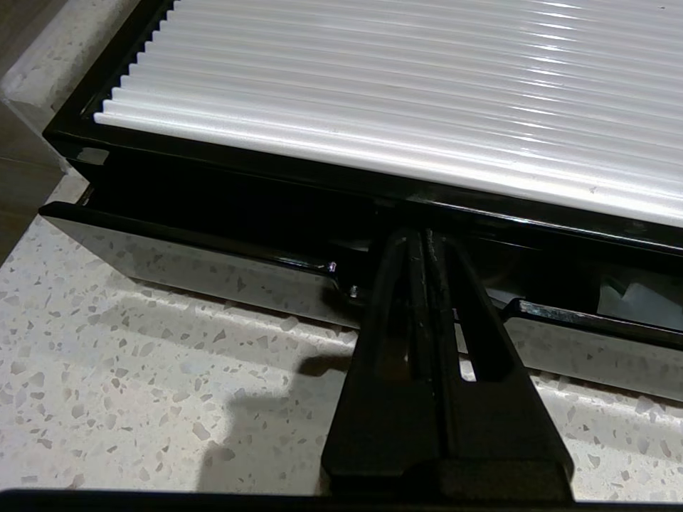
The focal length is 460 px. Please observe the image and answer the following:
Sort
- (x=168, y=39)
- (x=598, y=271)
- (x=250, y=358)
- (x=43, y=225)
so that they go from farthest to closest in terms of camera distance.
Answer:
(x=43, y=225), (x=250, y=358), (x=168, y=39), (x=598, y=271)

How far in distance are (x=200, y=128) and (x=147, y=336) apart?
85mm

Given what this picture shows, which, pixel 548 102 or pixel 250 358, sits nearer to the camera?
pixel 548 102

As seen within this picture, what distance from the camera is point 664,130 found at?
11.2 centimetres

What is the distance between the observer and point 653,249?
0.098m

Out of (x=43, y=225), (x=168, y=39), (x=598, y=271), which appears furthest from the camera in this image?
(x=43, y=225)

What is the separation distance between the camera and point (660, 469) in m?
0.134

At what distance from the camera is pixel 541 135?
0.114 meters

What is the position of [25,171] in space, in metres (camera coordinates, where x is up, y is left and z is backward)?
(0.040, 0.147, -0.230)

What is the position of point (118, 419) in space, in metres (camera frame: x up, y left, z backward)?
(-0.055, 0.074, -0.161)

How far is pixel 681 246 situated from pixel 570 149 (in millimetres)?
34

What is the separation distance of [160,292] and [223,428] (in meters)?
0.058

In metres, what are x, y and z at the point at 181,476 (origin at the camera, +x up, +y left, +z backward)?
(-0.070, 0.050, -0.150)

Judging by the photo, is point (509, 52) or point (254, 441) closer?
point (509, 52)

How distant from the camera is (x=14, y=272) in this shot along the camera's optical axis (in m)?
0.191

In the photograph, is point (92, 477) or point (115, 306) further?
point (115, 306)

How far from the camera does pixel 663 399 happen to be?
14.3 centimetres

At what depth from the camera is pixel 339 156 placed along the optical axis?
0.385 feet

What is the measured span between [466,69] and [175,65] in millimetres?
84

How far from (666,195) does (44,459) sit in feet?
0.651

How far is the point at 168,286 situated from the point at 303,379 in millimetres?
64

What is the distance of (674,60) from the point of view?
4.84 inches

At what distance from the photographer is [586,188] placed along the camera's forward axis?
106mm
